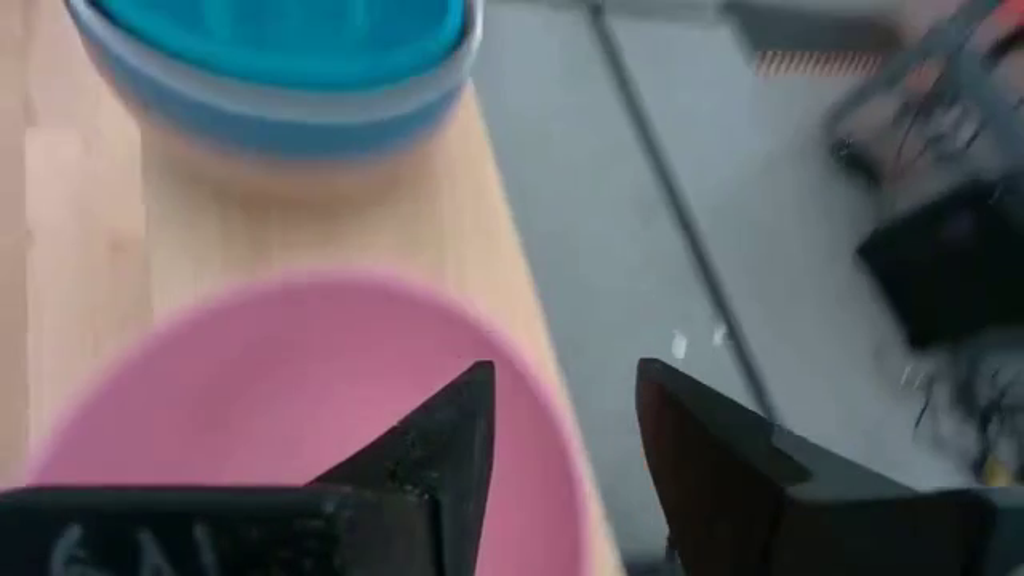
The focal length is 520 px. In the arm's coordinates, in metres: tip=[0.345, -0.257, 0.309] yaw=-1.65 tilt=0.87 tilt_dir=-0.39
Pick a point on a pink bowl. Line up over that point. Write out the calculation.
Pink bowl: at (332, 343)
Spot straight below the gripper: (419, 474)
Offset right in the image ≈ -0.048 m
Offset up in the image ≈ 0.037 m
Image right, in the arm's axes = (cos(yaw), sin(yaw)) = (cos(-1.65), sin(-1.65)) = (-0.079, -0.997)
Image up, in the arm's axes = (-sin(yaw), cos(yaw)) = (0.997, -0.079)
Move = offset right × image right + offset up × image up = -0.048 × (-0.079, -0.997) + 0.037 × (0.997, -0.079) = (0.041, 0.045) m
New position = tip + move = (0.345, -0.257) + (0.041, 0.045) = (0.386, -0.212) m
Length of the move = √(0.041² + 0.045²) = 0.061 m
Already lined up (within 0.02 m)? 0.061 ≥ 0.02, so no
